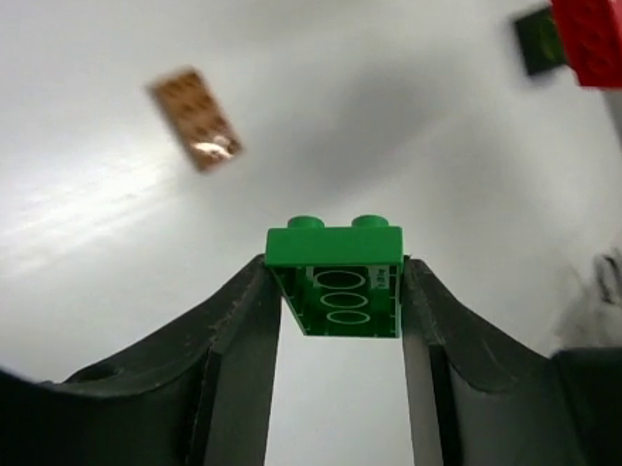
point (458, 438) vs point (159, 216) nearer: Point (458, 438).
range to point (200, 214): 364 mm.
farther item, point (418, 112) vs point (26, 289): Point (418, 112).
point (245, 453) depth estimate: 105 mm.
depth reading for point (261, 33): 408 mm.
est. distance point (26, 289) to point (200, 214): 106 mm.
